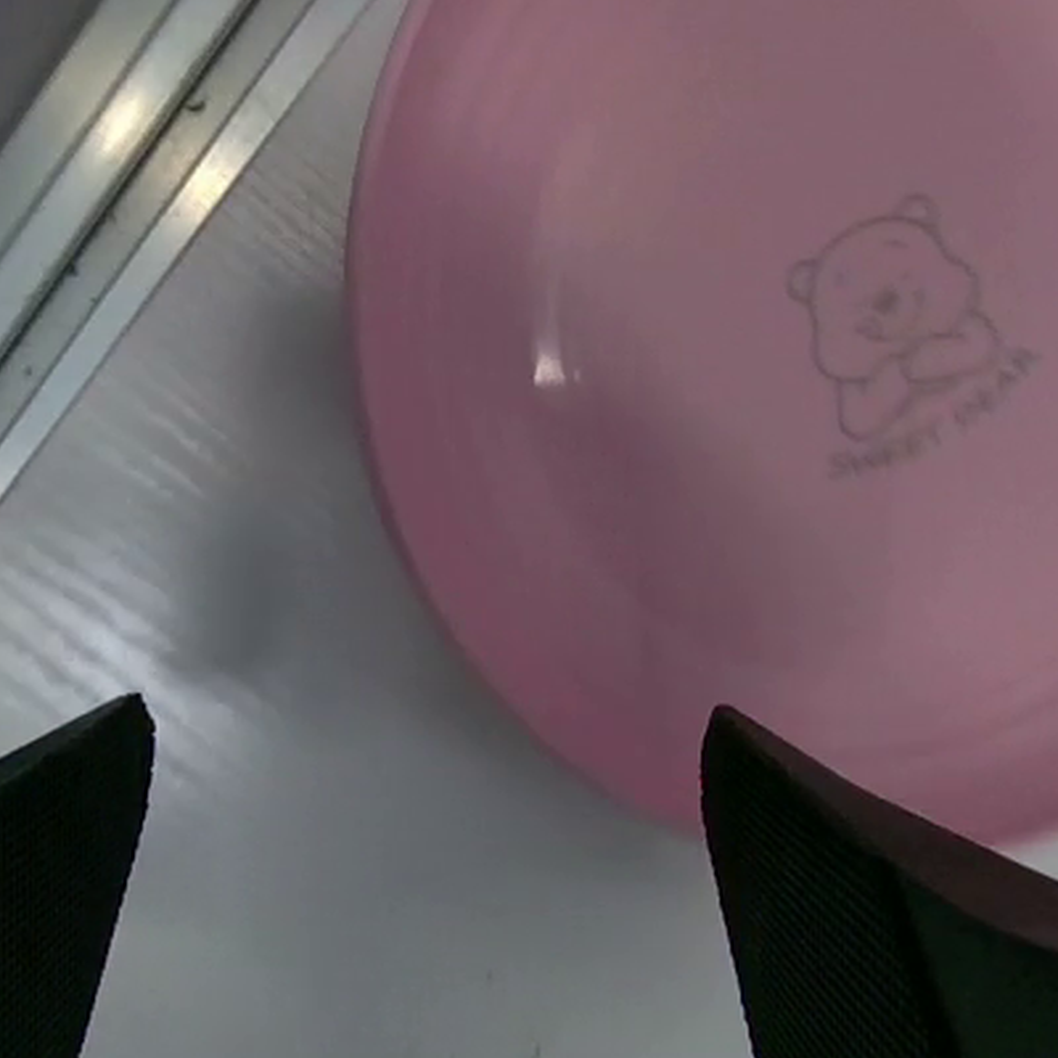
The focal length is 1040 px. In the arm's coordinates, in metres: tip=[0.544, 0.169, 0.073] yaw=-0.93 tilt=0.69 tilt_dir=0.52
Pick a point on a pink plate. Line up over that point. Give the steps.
Pink plate: at (831, 316)
Going straight down, the gripper lands at: (405, 631)
Gap right in the image ~ 0.080 m
Gap up in the image ~ 0.060 m
Image right, in the arm's axes = (cos(yaw), sin(yaw)) = (cos(-0.93), sin(-0.93)) = (0.598, -0.802)
Image up, in the arm's axes = (-sin(yaw), cos(yaw)) = (0.802, 0.598)
Move = gap right * image right + gap up * image up = 0.080 * (0.598, -0.802) + 0.060 * (0.802, 0.598) = (0.096, -0.028) m
New position = tip + move = (0.544, 0.169) + (0.096, -0.028) = (0.640, 0.141) m
Length of the move = sqrt(0.096**2 + (-0.028)**2) = 0.100 m
Already lined up (within 0.02 m)? 0.100 >= 0.02, so no
